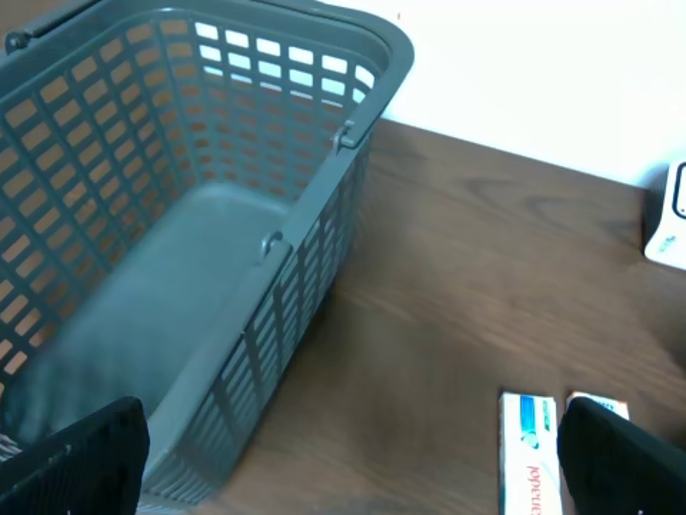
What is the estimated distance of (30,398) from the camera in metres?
0.439

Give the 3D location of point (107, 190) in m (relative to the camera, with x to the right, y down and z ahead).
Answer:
(-0.244, -0.069, 0.483)

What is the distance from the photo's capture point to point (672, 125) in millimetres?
602

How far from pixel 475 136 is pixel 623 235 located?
25.9cm

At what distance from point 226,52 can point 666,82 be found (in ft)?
1.747

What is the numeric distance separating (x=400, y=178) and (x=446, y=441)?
1.225ft

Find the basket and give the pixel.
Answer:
(362, 129)

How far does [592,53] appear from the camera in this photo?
57.9 cm

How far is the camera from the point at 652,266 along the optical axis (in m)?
0.589

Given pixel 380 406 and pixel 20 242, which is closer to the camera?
pixel 20 242

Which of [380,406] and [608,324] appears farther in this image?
[608,324]

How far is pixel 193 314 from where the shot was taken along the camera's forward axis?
1.663 ft

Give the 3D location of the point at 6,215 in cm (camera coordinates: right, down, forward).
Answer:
(-28.0, -3.5, 38.7)

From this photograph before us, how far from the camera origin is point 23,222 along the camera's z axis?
1.320 ft

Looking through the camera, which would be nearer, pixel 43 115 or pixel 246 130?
pixel 43 115

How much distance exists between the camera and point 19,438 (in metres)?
0.419

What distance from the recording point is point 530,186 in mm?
675

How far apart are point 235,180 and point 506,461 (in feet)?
1.466
